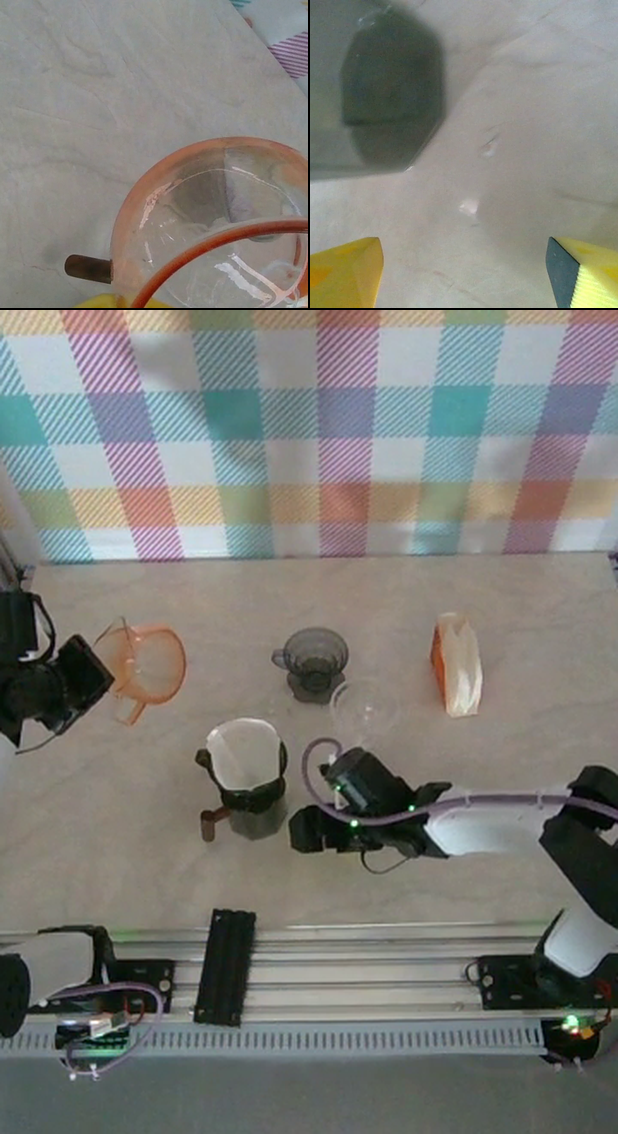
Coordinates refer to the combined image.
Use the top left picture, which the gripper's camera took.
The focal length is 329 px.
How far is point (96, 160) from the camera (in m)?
0.378
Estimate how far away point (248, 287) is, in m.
0.121
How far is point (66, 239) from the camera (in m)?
0.359
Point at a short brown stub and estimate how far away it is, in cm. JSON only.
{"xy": [88, 268], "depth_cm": 30.7}
